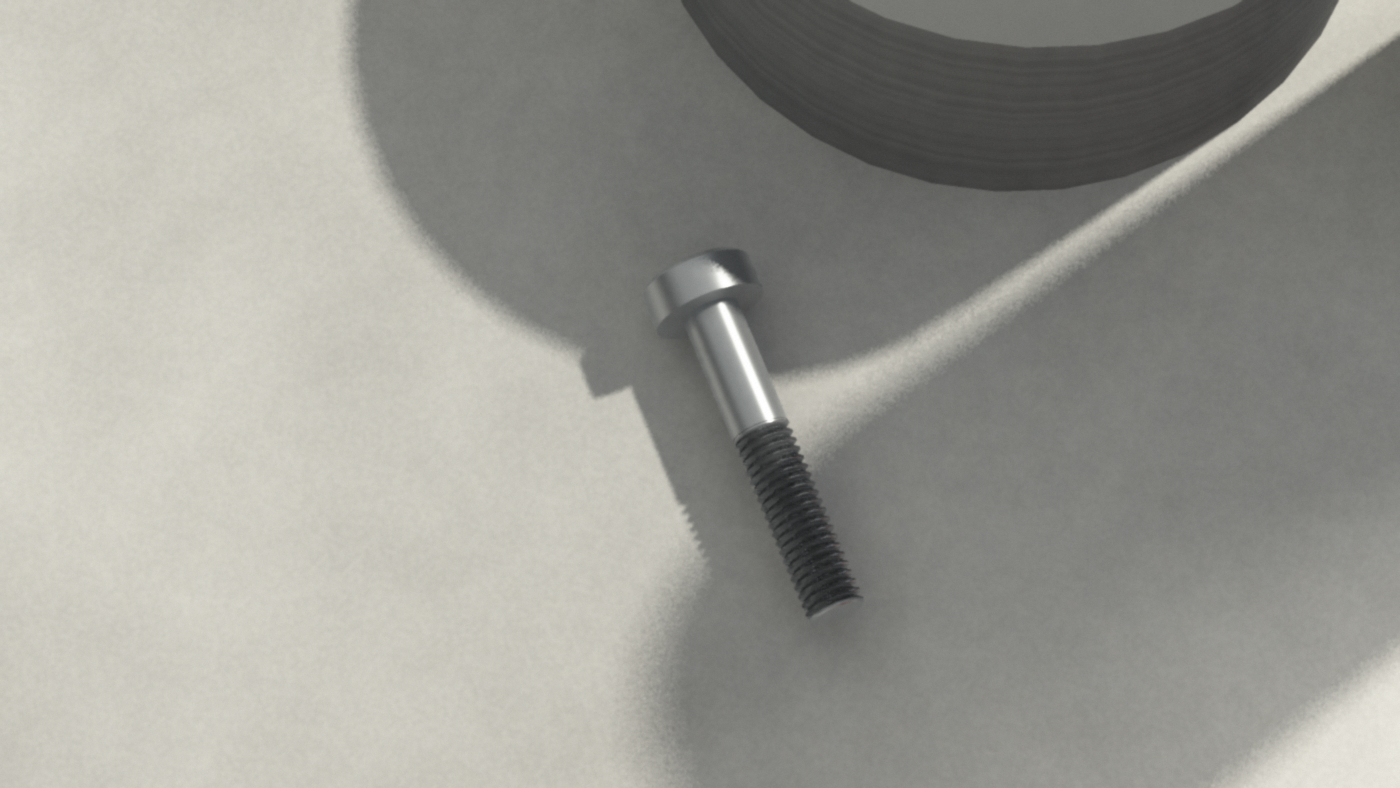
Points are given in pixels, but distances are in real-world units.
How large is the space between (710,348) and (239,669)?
7.4cm

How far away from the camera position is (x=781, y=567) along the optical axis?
0.485 meters

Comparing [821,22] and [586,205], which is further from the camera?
[586,205]

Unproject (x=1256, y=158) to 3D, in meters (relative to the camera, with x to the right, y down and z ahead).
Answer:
(0.076, -0.032, 0.503)

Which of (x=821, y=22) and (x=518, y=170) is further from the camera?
(x=518, y=170)

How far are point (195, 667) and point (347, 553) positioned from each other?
0.025 metres

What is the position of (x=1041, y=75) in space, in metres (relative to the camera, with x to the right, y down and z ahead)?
(0.043, -0.040, 0.464)

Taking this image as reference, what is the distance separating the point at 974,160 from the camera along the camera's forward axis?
49.2 centimetres

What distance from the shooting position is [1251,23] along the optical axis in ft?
1.537

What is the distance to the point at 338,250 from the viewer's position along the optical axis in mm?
499

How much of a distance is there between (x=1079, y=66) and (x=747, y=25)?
4.9 cm

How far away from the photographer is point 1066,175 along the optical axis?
497 mm

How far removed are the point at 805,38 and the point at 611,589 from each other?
0.249 ft

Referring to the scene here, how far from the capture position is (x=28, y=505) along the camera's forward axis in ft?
1.599

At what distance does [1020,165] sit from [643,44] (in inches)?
2.19

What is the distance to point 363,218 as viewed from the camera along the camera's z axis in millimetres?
500

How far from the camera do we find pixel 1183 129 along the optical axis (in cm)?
49.3

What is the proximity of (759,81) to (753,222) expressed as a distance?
0.019 metres

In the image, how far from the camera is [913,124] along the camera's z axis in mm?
485

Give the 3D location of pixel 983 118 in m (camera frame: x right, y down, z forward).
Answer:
(0.037, -0.036, 0.478)
